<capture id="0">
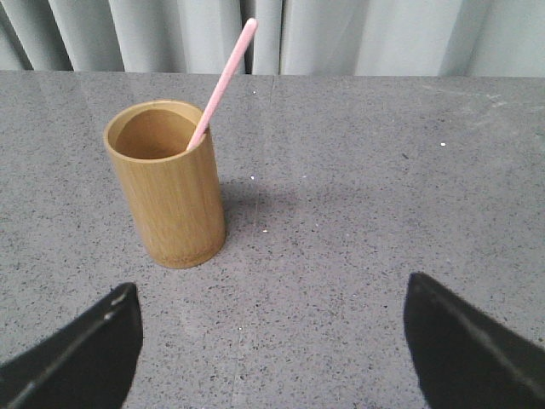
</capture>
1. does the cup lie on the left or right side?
left
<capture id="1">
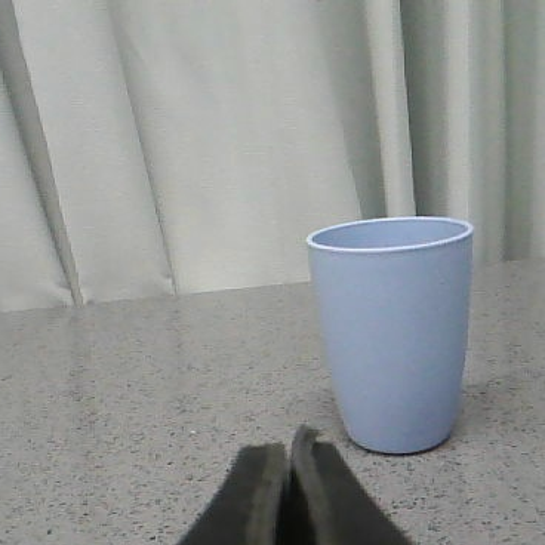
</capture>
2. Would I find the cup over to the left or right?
right
